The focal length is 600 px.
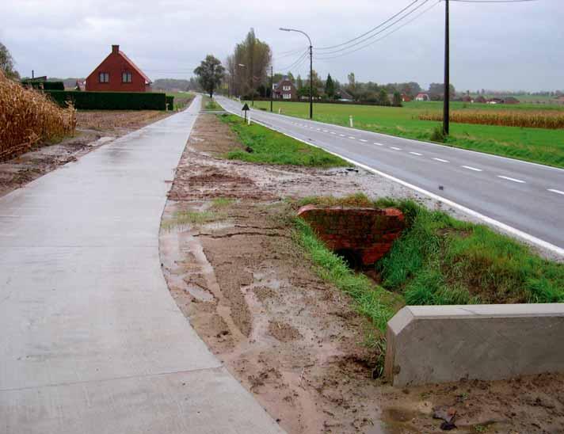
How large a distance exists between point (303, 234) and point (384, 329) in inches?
127

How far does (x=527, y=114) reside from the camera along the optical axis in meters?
46.2

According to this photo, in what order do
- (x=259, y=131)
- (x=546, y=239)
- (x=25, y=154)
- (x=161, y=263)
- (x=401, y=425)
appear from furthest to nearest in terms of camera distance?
1. (x=259, y=131)
2. (x=25, y=154)
3. (x=546, y=239)
4. (x=161, y=263)
5. (x=401, y=425)

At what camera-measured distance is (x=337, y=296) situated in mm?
5656

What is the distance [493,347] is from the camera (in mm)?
3992

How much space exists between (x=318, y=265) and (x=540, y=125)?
135 ft

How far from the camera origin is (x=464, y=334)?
12.9ft

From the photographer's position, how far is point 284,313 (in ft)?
16.6

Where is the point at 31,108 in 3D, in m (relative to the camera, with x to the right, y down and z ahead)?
(-7.07, -3.05, 16.86)

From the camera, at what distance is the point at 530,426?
3.54 m

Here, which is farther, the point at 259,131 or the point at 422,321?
the point at 259,131

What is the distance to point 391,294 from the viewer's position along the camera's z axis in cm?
755

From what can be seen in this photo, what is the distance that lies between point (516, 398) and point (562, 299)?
224 cm

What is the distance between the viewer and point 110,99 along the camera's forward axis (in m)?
60.3

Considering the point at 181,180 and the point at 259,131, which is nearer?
the point at 181,180

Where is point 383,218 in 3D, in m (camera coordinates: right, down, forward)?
(1.57, 0.03, 9.22)

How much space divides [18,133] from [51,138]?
4003 millimetres

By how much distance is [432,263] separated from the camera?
762 cm

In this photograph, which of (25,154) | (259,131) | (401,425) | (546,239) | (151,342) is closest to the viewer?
(401,425)

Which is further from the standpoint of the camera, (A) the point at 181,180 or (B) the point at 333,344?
(A) the point at 181,180

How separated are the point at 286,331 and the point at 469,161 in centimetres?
1460

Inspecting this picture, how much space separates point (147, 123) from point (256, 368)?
33.2 m

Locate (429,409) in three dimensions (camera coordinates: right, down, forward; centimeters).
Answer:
(91, 118, 368)
